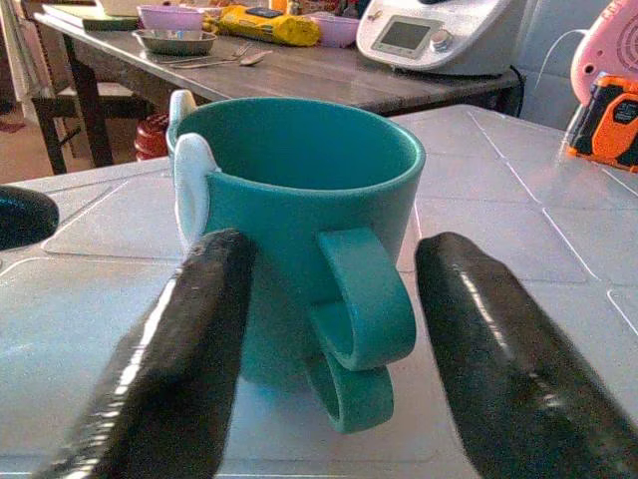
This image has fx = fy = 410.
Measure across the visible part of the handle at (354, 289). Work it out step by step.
True size ~ 3.1 cm
Endpoints: (339, 232), (375, 366)
Size in pixels = sqrt((375 - 339)**2 + (366 - 232)**2) = 139 px
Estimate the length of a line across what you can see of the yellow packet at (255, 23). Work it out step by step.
True size ~ 25.6 cm
Endpoints: (220, 17), (320, 34)
Size in pixels = sqrt((320 - 220)**2 + (34 - 17)**2) = 101 px
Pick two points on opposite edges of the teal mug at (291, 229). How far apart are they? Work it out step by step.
True size ~ 10.8 cm
Endpoints: (283, 387), (298, 99)
Size in pixels = sqrt((298 - 283)**2 + (387 - 99)**2) = 288 px
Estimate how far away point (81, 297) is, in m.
0.191
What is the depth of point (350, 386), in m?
0.092
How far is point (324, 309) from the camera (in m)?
0.107
